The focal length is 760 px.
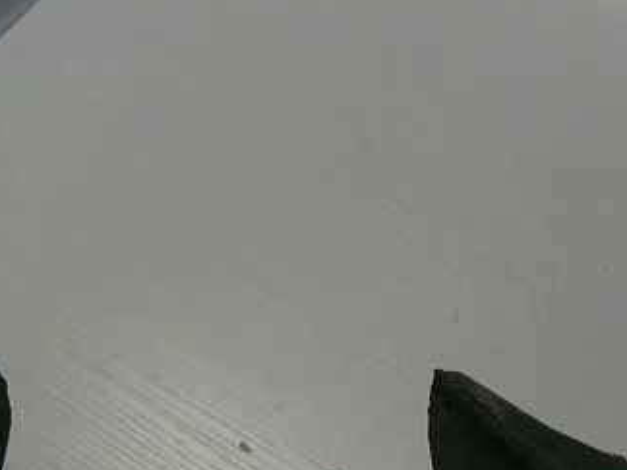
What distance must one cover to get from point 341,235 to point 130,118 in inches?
5.72

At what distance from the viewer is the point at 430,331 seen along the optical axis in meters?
0.45

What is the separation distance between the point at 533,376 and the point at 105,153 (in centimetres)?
28.4

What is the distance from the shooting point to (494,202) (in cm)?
51.1

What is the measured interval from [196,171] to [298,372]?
13.5 centimetres

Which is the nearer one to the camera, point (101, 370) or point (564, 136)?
point (101, 370)

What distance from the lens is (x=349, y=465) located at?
1.304 ft

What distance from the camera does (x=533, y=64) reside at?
582 mm

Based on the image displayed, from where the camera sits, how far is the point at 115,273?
0.41 meters

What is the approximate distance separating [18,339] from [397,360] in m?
0.21

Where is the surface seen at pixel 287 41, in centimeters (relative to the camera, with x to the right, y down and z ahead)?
(-1.8, -12.9, 52.2)

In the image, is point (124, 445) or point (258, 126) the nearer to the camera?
point (124, 445)

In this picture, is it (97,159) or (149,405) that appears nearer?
(149,405)

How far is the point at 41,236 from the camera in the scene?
406 millimetres

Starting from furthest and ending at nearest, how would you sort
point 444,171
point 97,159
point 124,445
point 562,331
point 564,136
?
point 564,136, point 444,171, point 562,331, point 97,159, point 124,445

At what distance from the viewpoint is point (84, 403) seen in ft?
1.22

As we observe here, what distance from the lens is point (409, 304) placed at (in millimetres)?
455

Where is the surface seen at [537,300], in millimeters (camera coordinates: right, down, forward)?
(138, 42, 484)

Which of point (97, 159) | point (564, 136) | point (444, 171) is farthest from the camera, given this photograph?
point (564, 136)

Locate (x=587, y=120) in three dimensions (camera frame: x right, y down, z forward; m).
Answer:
(0.195, -0.081, 0.572)

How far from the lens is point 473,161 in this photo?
0.52m

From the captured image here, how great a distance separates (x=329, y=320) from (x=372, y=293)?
0.109ft

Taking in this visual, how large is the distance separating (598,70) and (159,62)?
0.33 m
